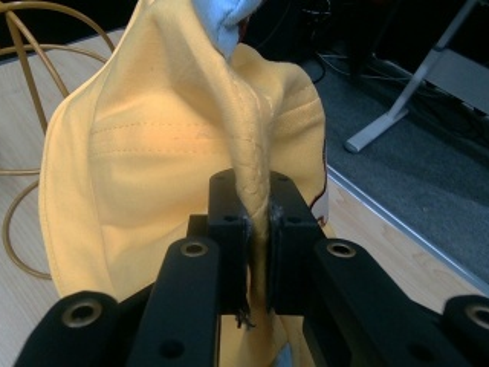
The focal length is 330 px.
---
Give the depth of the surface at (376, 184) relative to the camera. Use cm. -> The surface at (376, 184) appears at a camera distance of 141.6 cm.
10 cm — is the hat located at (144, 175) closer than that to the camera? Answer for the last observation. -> no
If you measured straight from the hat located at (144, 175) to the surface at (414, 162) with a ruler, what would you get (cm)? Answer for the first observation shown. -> Measured point to point, the hat located at (144, 175) and the surface at (414, 162) are 162.4 cm apart.
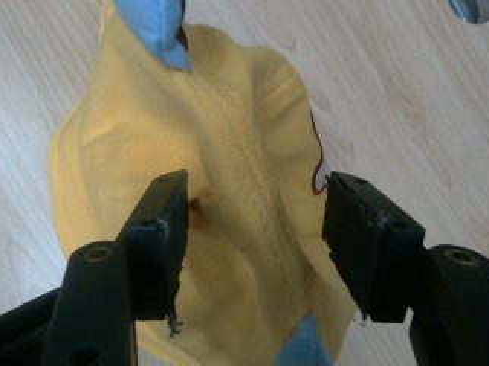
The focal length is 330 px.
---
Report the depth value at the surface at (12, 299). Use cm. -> By my estimate, the surface at (12, 299) is 18.4 cm from the camera.
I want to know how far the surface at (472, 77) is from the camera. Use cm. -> The camera sees the surface at (472, 77) at a depth of 27.7 cm.
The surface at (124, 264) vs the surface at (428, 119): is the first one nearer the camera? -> yes
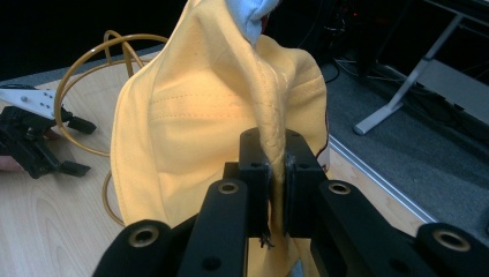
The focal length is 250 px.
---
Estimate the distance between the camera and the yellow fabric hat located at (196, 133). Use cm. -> The yellow fabric hat located at (196, 133) is at a depth of 13.9 cm.
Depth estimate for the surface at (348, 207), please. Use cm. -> The estimated depth of the surface at (348, 207) from the camera is 6.4 cm.
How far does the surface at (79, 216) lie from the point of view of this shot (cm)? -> From the viewpoint of this photo, the surface at (79, 216) is 36.9 cm away.
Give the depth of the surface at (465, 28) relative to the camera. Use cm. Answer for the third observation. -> The picture puts the surface at (465, 28) at a depth of 122.3 cm.
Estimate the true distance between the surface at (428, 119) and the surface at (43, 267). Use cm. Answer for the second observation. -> The 3D distance between the surface at (428, 119) and the surface at (43, 267) comes to 29.0 cm.
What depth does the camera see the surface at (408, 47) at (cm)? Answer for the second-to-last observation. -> Along the camera's viewing axis, the surface at (408, 47) is 26.6 cm out.
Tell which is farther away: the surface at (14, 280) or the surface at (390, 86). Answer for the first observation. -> Of the surface at (14, 280) and the surface at (390, 86), the more distant from the viewpoint is the surface at (390, 86).
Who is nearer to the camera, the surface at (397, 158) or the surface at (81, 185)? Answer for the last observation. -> Looking at the surface at (397, 158) and the surface at (81, 185), what sits nearer the lens is the surface at (81, 185).
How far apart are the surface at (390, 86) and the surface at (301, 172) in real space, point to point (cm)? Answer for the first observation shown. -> The distance from the surface at (390, 86) to the surface at (301, 172) is 201.2 cm.
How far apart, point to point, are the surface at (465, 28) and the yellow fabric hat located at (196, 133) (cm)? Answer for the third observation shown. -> The segment joining the surface at (465, 28) and the yellow fabric hat located at (196, 133) has a length of 164.6 cm.
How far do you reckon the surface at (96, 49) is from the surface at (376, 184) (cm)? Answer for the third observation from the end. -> The segment joining the surface at (96, 49) and the surface at (376, 184) has a length of 117.8 cm.
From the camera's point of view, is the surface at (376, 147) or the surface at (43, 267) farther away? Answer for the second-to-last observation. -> Checking the surface at (43, 267) against the surface at (376, 147), the farther from the camera turns out to be the surface at (376, 147).
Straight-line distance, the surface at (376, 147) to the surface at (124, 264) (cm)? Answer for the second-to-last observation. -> The actual distance between the surface at (376, 147) and the surface at (124, 264) is close to 22.6 cm.
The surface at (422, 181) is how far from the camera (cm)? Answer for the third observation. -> The distance between the lens and the surface at (422, 181) is 128.0 cm.
